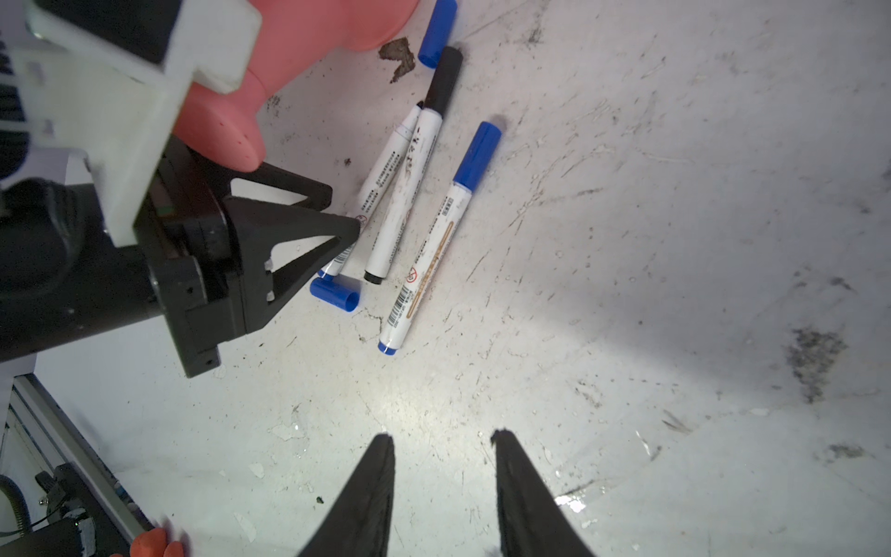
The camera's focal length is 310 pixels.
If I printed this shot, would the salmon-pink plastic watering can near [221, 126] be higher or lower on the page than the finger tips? Higher.
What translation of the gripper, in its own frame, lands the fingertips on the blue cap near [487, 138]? 0.028 meters right, 0.071 meters up, 0.118 meters forward.
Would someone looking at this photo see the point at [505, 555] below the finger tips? Yes.
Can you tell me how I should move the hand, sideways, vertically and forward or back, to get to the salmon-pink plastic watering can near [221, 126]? 0.091 meters left, 0.079 meters up, 0.084 meters forward.
